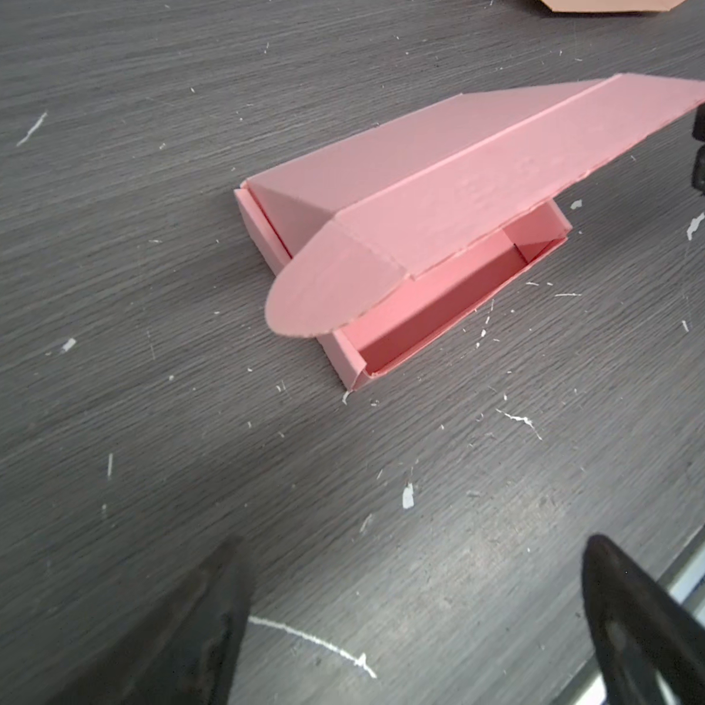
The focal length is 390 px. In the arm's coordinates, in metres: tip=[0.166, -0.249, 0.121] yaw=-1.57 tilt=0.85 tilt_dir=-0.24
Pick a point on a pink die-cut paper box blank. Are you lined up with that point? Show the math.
Pink die-cut paper box blank: pixel (395, 226)
Where the gripper would land if lowered vertically: (350, 528)
Error right in the image: about -0.007 m, ignoring height (the point only appears right of the landing spot because of the viewpoint)
Error up in the image: about 0.078 m
Image right, in the arm's axes = (cos(yaw), sin(yaw)) = (cos(-1.57), sin(-1.57)) = (0.001, -1.000)
Image up, in the arm's axes = (-sin(yaw), cos(yaw)) = (1.000, 0.001)
Move = error right * image right + error up * image up = -0.007 * (0.001, -1.000) + 0.078 * (1.000, 0.001) = (0.078, 0.007) m
Target = tip + move = (0.166, -0.249) + (0.078, 0.007) = (0.244, -0.242) m
Distance to move = sqrt(0.078^2 + 0.007^2) = 0.078 m
Lined up (within 0.02 m)? 0.078 >= 0.02, so no
